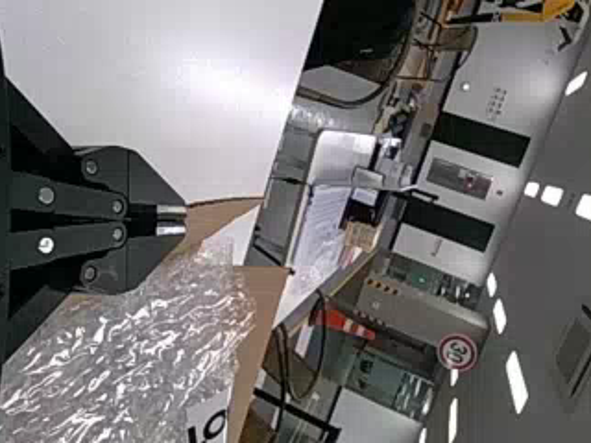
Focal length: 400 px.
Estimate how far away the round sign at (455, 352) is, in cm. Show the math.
True size ≈ 42.7 cm
Opposite edges: (438, 352), (475, 352)
Size in the image = 475 - 438 = 37 px
Distance from the camera = focal length × true size / size in the image = 400 × 42.7 / 37 = 461.6 cm
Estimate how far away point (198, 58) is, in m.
0.350
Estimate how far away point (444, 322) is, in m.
7.940
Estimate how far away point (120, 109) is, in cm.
29.8
